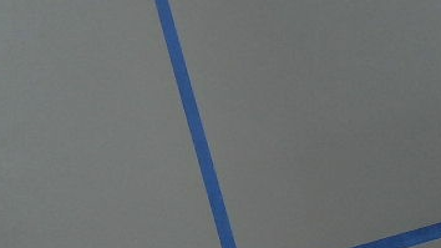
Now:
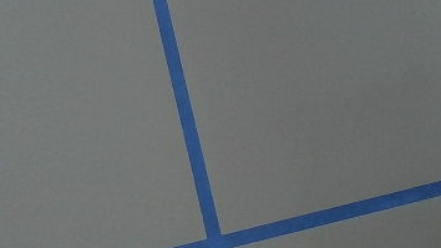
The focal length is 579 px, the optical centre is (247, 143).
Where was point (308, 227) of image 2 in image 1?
out of view
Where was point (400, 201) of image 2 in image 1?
[424, 236]
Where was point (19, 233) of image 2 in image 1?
out of view
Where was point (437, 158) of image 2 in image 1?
out of view
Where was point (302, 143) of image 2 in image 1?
[321, 181]
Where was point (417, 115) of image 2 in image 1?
[438, 147]
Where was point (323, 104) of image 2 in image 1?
[341, 140]
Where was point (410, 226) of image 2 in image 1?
out of view
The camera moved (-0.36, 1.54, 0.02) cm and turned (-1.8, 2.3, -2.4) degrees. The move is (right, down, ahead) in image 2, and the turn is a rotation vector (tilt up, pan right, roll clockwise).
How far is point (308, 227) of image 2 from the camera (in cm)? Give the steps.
Match in image 1: out of view, so can't triangulate
Estimated depth ≈ 39.5 cm
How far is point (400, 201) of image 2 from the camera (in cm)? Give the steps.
Match in image 1: (424, 236)
Lens distortion: small
With the camera's turn undone = (424, 236) rotated by (1.8, -2.3, 2.4) degrees = (395, 223)
Parallax in y = 223 − 201 = 22 px
Pixels from centre = 223 − 143 = 80 px
Depth = (focal length × move down − pixels from centre × move ahead) ÷ parallax = (579 × 1.54 − 80 × 0.02) ÷ 22 = (891.66 − 1.6) ÷ 22 = 890.06 ÷ 22 = 40.5 cm
